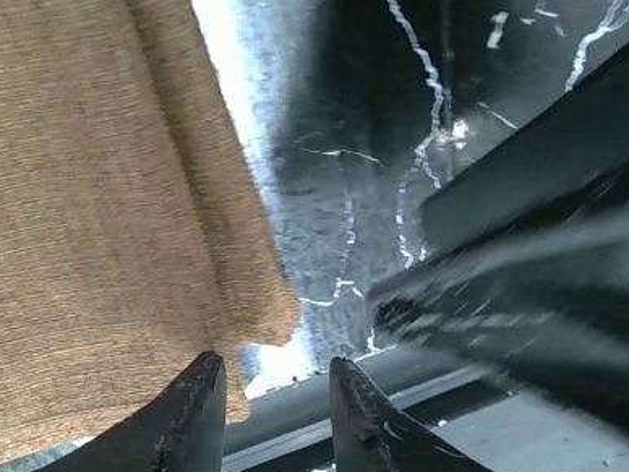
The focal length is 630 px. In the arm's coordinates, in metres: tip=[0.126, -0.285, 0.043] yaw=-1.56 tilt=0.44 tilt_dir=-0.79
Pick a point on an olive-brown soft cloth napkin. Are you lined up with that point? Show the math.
Olive-brown soft cloth napkin: at (18, 227)
Spot straight below the gripper: (248, 309)
Error right in the image ≈ -0.053 m
Error up in the image ≈ 0.030 m
Image right, in the arm's axes = (cos(yaw), sin(yaw)) = (cos(-1.56), sin(-1.56)) = (0.011, -1.000)
Image up, in the arm's axes = (-sin(yaw), cos(yaw)) = (1.000, 0.011)
Move = error right × image right + error up × image up = -0.053 × (0.011, -1.000) + 0.030 × (1.000, 0.011) = (0.029, 0.053) m
Goal = tip + move = (0.126, -0.285) + (0.029, 0.053) = (0.155, -0.232) m
Distance to move = √(0.029² + 0.053²) = 0.060 m
Lined up (within 0.02 m)? 0.060 ≥ 0.02, so no
